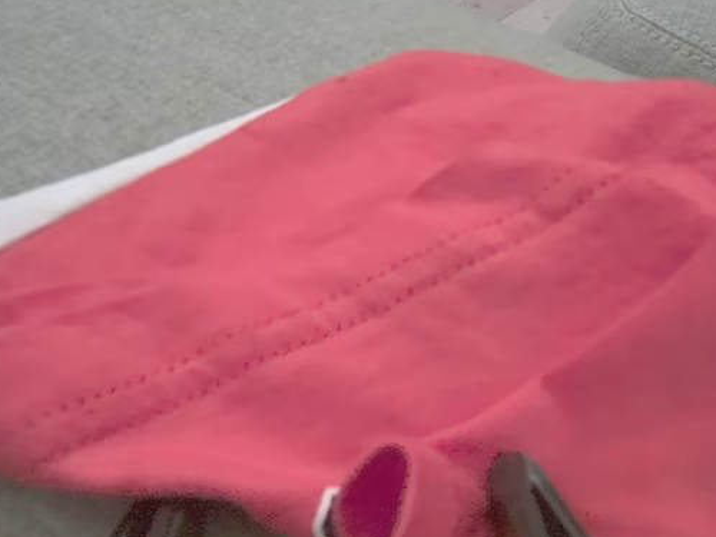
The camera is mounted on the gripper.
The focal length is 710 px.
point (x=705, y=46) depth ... 0.376 meters
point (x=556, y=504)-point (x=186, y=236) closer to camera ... Point (x=556, y=504)
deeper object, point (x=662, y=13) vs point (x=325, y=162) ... Point (x=662, y=13)
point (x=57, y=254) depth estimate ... 0.116 meters
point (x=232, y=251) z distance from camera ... 0.125 meters
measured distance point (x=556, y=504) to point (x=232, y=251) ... 0.069 meters
